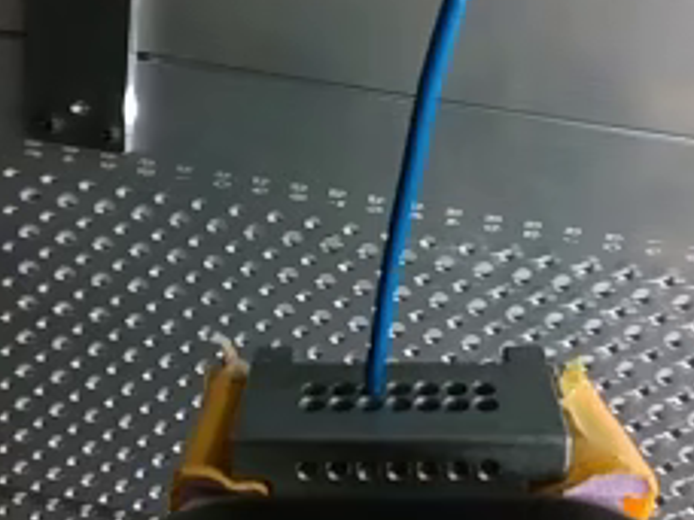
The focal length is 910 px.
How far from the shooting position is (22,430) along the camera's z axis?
52.8 centimetres

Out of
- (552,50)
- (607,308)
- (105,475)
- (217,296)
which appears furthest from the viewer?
(105,475)

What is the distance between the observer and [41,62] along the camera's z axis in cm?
46.7

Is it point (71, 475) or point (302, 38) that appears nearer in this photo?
point (302, 38)

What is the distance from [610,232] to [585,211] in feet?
0.053

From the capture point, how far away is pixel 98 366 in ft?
1.674

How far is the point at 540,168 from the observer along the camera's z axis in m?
0.446

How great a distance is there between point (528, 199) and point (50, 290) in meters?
0.260

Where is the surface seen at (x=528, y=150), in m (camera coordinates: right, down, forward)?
(0.089, -0.054, 0.445)

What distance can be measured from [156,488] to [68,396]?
7.1 centimetres

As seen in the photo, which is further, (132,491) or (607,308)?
(132,491)

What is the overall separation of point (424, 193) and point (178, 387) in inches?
6.86

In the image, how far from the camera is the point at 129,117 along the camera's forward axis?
0.469 m

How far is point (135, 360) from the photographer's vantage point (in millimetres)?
507

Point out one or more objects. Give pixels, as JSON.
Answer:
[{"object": "dark connector block", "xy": [400, 436]}, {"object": "cable", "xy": [421, 138]}]

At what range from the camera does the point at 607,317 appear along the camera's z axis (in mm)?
461

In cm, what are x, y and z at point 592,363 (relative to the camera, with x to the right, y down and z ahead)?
(12.7, 5.3, 46.8)

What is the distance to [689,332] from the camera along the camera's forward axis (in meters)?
0.456
